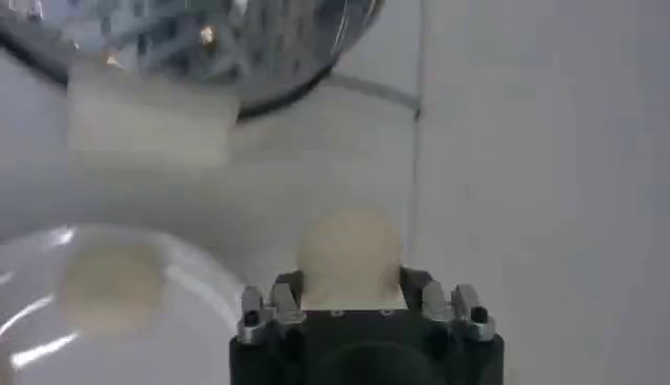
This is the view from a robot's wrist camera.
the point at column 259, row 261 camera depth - 39.5 centimetres
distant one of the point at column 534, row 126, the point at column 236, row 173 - the point at column 534, row 126
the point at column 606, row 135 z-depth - 72.5 centimetres
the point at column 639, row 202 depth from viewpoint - 74.3 centimetres
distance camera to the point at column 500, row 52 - 60.3 centimetres
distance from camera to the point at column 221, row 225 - 38.3 centimetres
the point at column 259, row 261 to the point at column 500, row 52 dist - 54.7 centimetres
